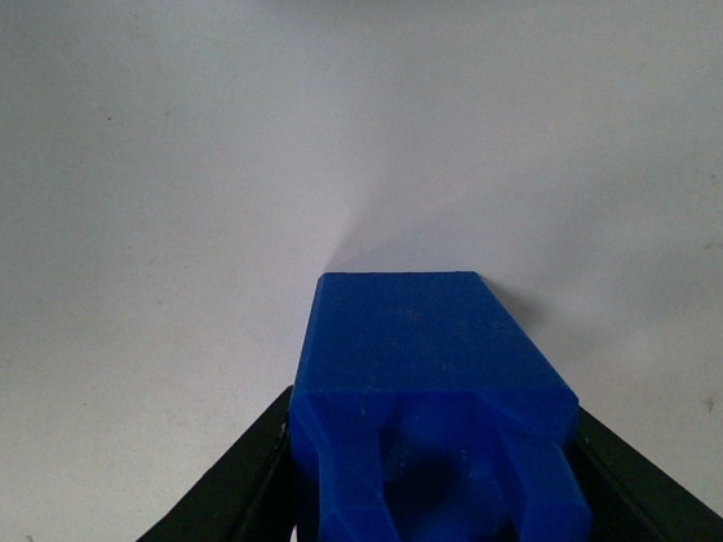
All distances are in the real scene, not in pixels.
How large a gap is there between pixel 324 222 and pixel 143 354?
0.207ft

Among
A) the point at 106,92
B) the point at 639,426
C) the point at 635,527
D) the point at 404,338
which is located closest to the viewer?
the point at 635,527

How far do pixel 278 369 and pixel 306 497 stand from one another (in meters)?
0.070

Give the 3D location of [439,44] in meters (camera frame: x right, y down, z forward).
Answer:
(0.018, -0.053, 0.121)

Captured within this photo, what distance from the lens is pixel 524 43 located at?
0.401 ft

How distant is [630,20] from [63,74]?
135 millimetres

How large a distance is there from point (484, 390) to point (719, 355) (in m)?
0.116

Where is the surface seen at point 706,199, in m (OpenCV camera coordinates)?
(0.093, -0.019, 0.136)

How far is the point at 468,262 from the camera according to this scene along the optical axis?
136 millimetres

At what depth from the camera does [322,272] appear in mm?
136

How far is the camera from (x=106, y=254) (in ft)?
0.439

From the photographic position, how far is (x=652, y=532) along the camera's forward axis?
64 millimetres

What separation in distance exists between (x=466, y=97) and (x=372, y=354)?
2.81 inches

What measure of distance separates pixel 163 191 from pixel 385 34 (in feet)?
0.217

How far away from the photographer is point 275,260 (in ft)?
0.443

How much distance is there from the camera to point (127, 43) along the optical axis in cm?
12.0

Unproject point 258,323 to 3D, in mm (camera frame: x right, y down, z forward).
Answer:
(-28, 14, 140)

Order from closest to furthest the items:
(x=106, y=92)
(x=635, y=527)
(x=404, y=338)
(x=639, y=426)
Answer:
(x=635, y=527) → (x=404, y=338) → (x=106, y=92) → (x=639, y=426)

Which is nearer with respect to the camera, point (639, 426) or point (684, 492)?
point (684, 492)

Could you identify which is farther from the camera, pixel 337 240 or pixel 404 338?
pixel 337 240

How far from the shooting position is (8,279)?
0.442 ft

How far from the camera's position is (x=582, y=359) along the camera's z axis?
147 millimetres

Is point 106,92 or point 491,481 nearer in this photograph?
point 491,481
